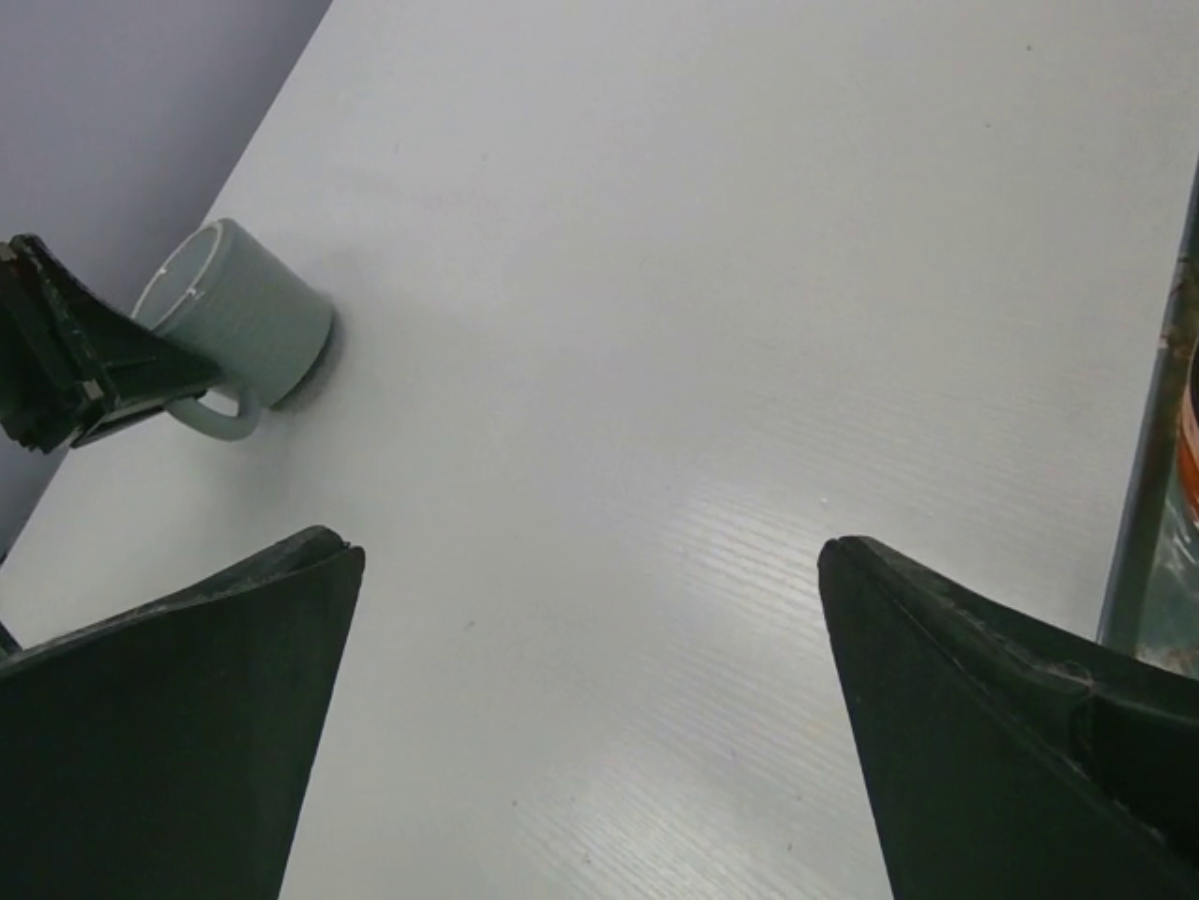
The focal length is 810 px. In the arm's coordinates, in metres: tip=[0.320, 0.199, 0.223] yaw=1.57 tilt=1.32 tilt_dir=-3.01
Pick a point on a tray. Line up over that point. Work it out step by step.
Tray: pixel (1188, 610)
Where the gripper would land: (845, 683)
Gap right in the image ≈ 0.120 m
Gap up in the image ≈ 0.016 m
Image right, in the arm's axes = (cos(yaw), sin(yaw)) = (cos(1.57), sin(1.57)) = (0.001, 1.000)
Image up, in the arm's axes = (-sin(yaw), cos(yaw)) = (-1.000, 0.001)
Move = gap right × image right + gap up × image up = 0.120 × (0.001, 1.000) + 0.016 × (-1.000, 0.001) = (-0.016, 0.120) m
Goal = tip + move = (0.320, 0.199) + (-0.016, 0.120) = (0.304, 0.319) m
Distance to move = √((-0.016)² + 0.120²) = 0.121 m
Lined up to begin with (within 0.02 m)? 0.121 ≥ 0.02, so no
